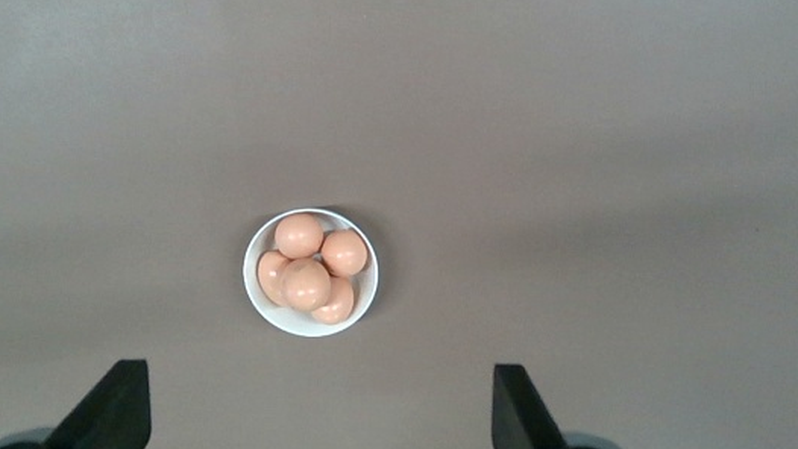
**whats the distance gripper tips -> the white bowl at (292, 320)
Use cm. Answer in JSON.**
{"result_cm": 38.0}

